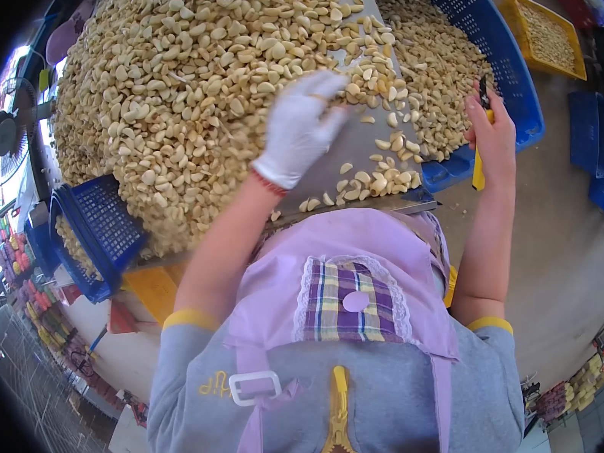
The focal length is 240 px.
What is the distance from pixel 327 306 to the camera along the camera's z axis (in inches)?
6.56

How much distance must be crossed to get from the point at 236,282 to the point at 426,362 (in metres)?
0.25

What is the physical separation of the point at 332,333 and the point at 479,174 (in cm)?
31.5

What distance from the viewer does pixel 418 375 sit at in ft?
0.46

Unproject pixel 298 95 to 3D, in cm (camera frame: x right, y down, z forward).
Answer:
(-0.8, -15.2, 24.3)

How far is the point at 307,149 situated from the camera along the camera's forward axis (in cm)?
26.4

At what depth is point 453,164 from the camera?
47.0cm

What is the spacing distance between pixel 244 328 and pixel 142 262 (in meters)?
0.50

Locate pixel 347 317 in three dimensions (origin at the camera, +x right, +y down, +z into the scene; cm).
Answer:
(3.2, 6.6, 15.8)

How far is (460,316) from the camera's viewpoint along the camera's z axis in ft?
0.94

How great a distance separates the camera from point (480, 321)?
0.702 ft

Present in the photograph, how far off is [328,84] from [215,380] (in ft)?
1.08

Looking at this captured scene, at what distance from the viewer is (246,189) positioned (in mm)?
286

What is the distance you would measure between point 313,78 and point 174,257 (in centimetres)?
48.9

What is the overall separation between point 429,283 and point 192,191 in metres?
0.38

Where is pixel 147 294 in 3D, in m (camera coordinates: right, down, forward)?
(-0.955, 0.405, 1.159)

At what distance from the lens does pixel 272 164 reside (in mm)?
273

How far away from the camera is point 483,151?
217mm
